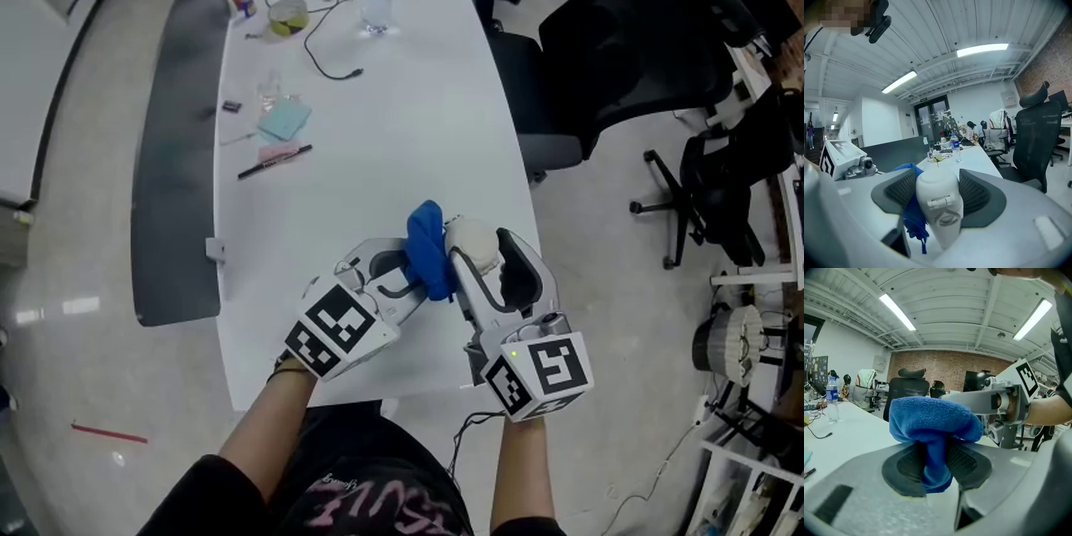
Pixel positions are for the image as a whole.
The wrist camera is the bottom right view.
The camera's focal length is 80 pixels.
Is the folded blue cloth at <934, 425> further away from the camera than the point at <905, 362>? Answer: no
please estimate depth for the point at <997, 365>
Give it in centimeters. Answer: 233 centimeters
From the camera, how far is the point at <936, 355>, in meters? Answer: 2.71 meters
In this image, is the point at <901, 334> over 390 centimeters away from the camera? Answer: no
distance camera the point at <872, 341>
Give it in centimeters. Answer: 205 centimeters
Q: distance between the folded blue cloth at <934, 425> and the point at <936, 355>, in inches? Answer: 125 inches
